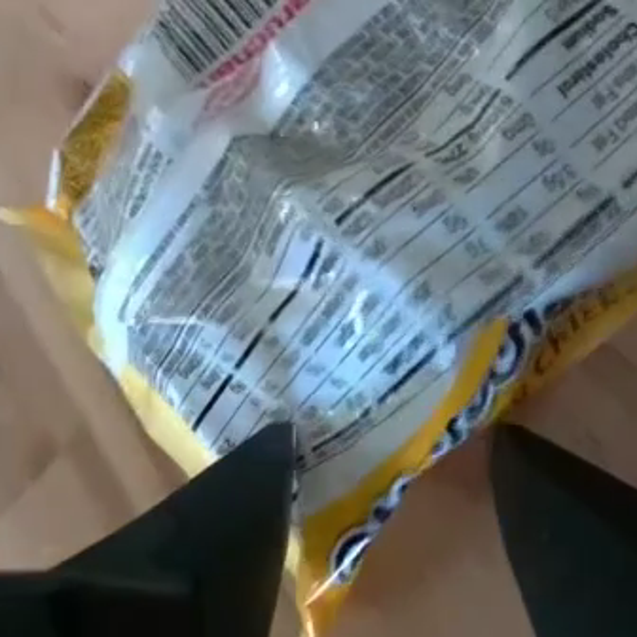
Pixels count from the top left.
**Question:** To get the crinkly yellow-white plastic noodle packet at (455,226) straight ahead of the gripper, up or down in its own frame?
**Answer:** up

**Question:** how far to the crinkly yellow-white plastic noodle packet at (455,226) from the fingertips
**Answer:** about 0.041 m

